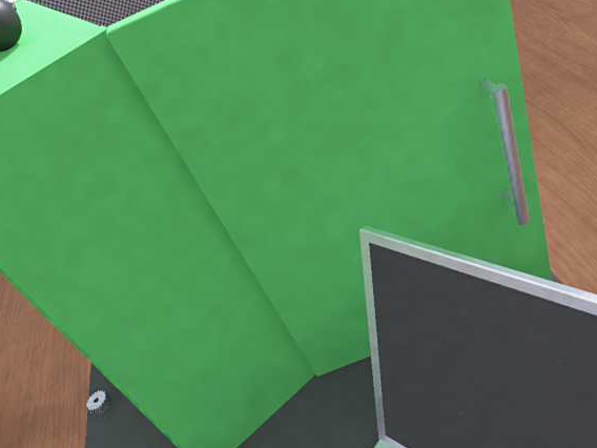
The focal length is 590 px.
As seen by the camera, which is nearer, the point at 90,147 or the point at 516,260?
the point at 90,147

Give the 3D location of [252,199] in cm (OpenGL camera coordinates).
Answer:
(-3.7, 2.0, -48.0)

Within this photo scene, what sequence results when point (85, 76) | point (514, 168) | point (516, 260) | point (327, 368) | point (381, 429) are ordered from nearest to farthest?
point (85, 76) → point (514, 168) → point (381, 429) → point (516, 260) → point (327, 368)

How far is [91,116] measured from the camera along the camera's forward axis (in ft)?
1.325

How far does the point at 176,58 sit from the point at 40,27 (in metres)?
0.142

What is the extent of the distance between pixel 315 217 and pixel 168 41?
18.9 cm

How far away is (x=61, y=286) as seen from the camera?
17.18 inches

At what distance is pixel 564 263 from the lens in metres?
1.561

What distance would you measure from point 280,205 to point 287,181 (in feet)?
0.079

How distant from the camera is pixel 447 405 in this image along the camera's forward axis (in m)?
0.459

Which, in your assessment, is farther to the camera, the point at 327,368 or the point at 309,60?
the point at 327,368

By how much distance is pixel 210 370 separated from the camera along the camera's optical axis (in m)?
0.550

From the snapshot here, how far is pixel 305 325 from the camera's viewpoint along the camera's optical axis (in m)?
0.581

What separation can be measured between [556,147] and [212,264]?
1683mm

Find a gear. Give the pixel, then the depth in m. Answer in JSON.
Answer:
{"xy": [99, 403], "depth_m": 0.710}

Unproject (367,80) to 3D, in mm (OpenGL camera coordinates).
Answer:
(51, 106, -433)

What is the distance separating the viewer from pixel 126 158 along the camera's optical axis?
429mm

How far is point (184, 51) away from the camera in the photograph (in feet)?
1.307
